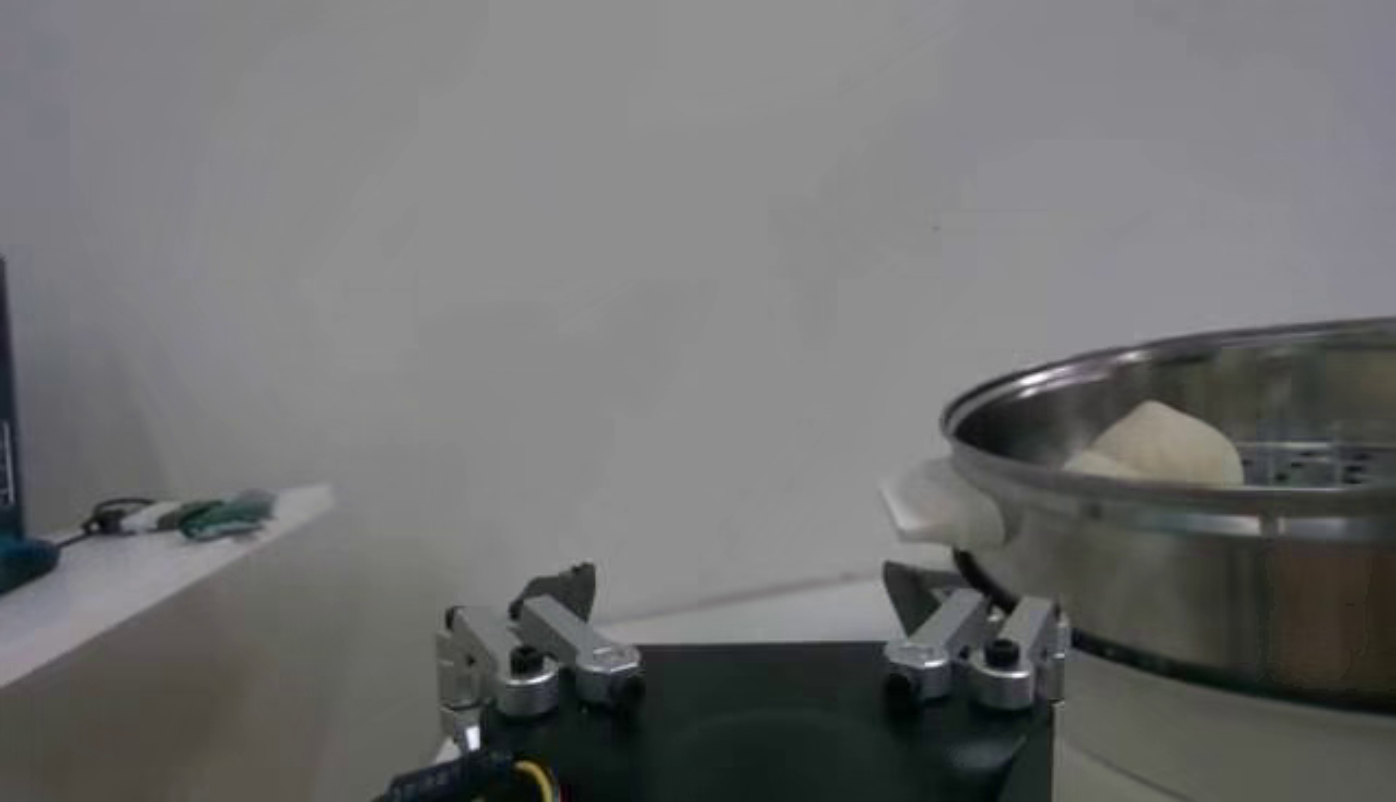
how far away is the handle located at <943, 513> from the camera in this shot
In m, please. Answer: ~0.322 m
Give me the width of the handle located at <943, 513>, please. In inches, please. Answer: ~1.6 in
